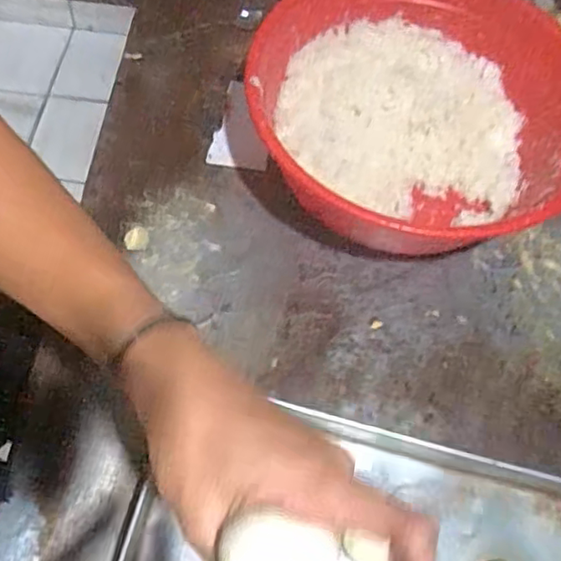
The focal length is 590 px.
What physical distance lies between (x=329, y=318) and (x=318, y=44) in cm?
39.4

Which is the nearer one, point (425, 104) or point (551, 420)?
point (551, 420)

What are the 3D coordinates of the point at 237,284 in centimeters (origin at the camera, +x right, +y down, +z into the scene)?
(-5.5, 0.5, 73.9)

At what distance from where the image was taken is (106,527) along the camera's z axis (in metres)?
0.61

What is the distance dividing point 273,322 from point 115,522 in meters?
0.28

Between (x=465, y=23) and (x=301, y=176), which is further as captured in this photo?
(x=465, y=23)

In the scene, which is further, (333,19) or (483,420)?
(333,19)

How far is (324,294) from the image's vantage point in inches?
29.68

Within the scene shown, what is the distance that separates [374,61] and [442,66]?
0.10m

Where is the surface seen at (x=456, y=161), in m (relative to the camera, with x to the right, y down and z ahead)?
(0.242, -0.165, 0.848)

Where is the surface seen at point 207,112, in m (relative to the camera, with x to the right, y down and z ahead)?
(-0.110, -0.252, 0.887)

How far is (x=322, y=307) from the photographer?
74.6 cm

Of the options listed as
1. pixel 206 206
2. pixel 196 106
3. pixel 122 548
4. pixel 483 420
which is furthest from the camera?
pixel 196 106

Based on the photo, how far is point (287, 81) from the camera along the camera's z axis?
811 millimetres

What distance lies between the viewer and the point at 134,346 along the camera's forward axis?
290mm

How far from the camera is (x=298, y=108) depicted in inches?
32.28

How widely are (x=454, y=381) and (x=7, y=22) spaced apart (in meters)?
2.02

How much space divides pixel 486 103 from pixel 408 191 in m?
0.18

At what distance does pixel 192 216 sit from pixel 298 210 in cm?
14.1

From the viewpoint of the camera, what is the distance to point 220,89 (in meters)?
0.90

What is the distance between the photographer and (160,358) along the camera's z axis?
11.32 inches

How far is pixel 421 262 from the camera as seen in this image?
79.1cm

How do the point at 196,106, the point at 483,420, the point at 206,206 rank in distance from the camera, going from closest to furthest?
the point at 483,420, the point at 206,206, the point at 196,106
